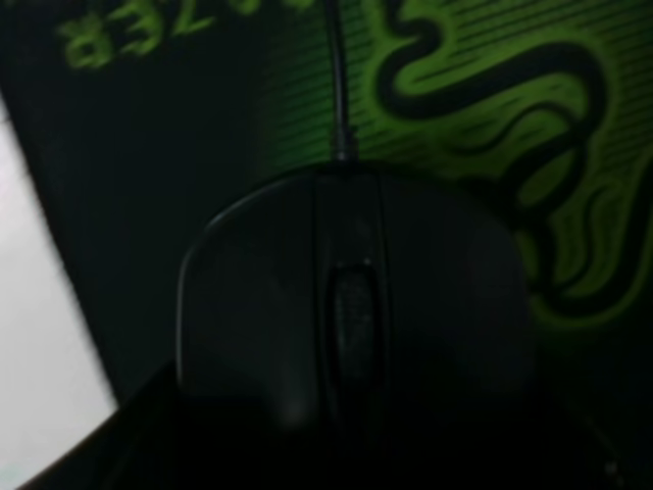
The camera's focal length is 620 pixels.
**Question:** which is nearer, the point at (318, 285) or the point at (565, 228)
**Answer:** The point at (318, 285) is nearer the lens.

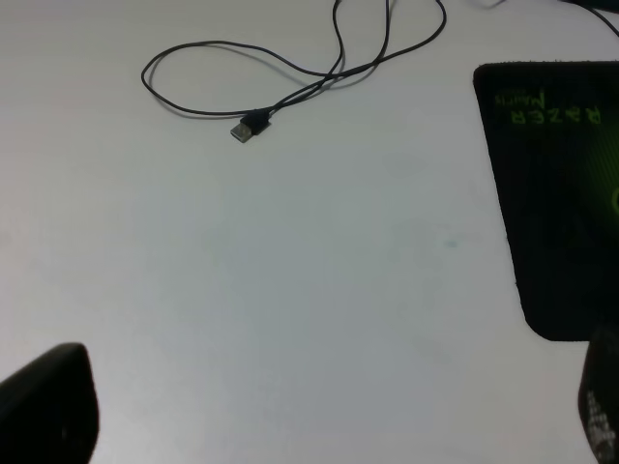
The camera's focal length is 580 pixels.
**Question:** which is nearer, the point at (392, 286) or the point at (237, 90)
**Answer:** The point at (392, 286) is nearer the lens.

